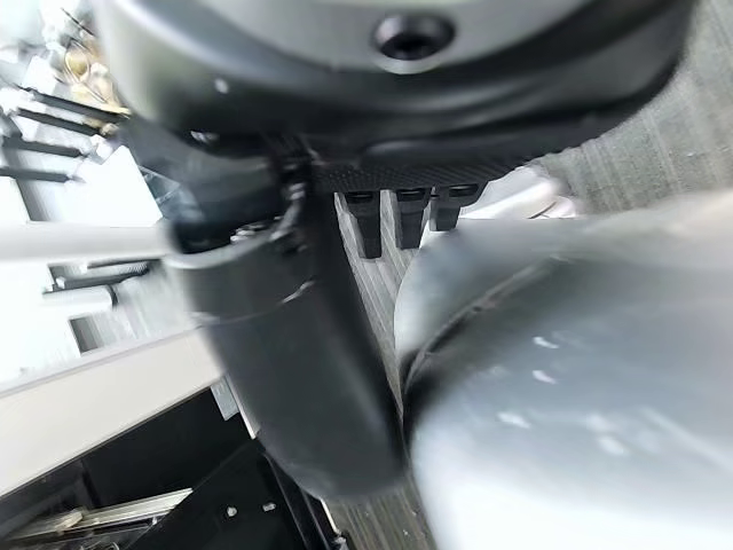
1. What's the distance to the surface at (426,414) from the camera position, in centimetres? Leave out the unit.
7.7
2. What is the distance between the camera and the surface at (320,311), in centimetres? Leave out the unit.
6.4
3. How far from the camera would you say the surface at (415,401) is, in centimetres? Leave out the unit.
8.2
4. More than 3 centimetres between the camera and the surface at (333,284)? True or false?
true
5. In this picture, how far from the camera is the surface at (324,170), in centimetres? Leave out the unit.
5.9
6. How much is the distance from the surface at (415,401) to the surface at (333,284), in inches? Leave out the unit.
1.5
